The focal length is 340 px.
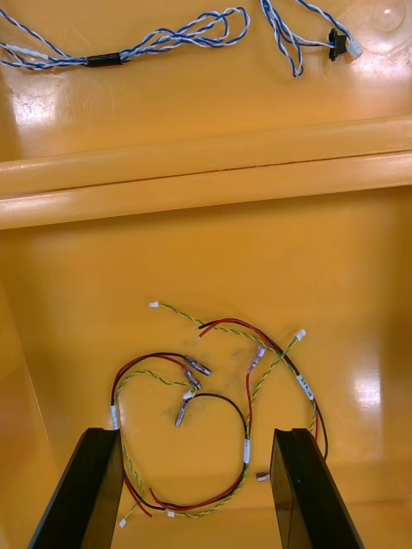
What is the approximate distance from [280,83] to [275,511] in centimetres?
33.3

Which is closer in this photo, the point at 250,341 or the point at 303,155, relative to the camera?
the point at 303,155

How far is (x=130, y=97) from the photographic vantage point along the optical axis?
203mm

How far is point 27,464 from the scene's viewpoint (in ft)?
0.834

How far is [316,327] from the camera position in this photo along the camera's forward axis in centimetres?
24.3

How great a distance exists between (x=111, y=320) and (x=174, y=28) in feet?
0.620

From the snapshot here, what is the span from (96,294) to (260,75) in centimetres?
17.6

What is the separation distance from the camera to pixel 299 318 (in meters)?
0.242

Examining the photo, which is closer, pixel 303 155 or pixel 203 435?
pixel 303 155

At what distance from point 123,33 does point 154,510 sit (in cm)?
36.2

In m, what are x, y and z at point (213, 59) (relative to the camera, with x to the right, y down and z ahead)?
(0.009, -0.125, 0.196)

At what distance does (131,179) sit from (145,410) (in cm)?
18.8

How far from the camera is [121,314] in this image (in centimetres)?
24.4

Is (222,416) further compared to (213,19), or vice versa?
(222,416)

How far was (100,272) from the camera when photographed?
0.773ft

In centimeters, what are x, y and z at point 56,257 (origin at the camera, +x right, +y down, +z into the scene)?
(-9.8, -1.1, 23.4)

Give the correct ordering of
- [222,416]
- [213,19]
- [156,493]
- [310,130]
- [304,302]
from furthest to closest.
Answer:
[156,493], [222,416], [304,302], [213,19], [310,130]

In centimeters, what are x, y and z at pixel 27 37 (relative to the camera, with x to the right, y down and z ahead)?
(-9.9, -13.7, 19.3)

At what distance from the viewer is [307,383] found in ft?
0.844

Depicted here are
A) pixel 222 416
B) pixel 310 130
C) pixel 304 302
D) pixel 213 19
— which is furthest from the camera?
pixel 222 416

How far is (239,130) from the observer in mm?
208

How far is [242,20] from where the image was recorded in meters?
0.189

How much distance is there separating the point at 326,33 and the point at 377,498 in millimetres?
356
